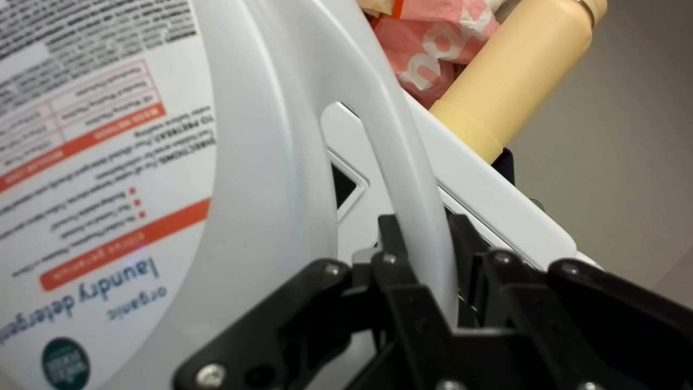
How far into the scene is the point at (161, 20), counting from the camera in cm? 16.1
What's the z-distance of the point at (21, 56) from the camera in cm? 16.2
Work out how far the point at (476, 74) is from the camera's viewpoint. Measure in cm. 42.6
How far is the point at (223, 246) from where the picture was taken in cm? 15.9
Work out how far the point at (237, 38) is from the camera's viewpoint. Measure in cm. 15.9
